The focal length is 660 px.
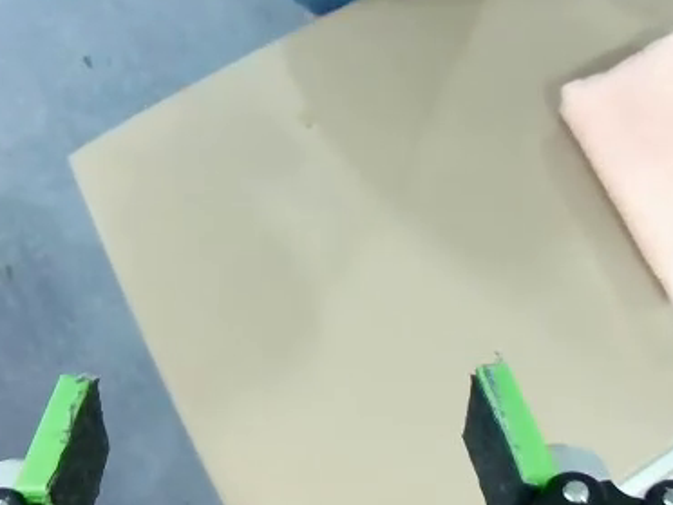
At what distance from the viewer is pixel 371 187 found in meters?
0.678

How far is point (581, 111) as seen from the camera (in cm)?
62.9

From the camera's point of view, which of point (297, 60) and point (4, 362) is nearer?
point (297, 60)

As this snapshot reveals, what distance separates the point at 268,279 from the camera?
26.29 inches

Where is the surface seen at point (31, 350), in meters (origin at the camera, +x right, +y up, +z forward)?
(-0.788, -0.266, 1.573)

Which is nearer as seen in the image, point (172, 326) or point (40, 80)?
point (172, 326)

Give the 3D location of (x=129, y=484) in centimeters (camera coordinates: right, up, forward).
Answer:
(-50.4, -58.3, 150.9)

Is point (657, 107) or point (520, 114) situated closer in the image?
point (657, 107)

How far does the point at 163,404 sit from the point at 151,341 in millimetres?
944

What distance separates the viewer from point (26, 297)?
159.7 cm

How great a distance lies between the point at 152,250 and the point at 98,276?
1.003 metres

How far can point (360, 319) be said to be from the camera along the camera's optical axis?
2.157ft

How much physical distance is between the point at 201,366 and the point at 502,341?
30.6 cm

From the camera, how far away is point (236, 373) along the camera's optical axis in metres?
0.654

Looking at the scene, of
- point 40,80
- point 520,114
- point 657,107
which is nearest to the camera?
point 657,107

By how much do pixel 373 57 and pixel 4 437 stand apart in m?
1.431

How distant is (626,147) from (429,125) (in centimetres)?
21.0

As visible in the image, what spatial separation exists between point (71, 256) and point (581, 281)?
4.395 ft

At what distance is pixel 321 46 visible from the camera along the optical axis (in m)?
0.708

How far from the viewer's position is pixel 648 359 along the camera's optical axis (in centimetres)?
63.5

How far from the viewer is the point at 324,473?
2.081ft

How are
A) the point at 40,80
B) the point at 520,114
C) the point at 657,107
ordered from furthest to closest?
the point at 40,80 → the point at 520,114 → the point at 657,107

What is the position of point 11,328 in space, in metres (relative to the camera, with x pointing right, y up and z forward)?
(-0.854, -0.213, 1.586)
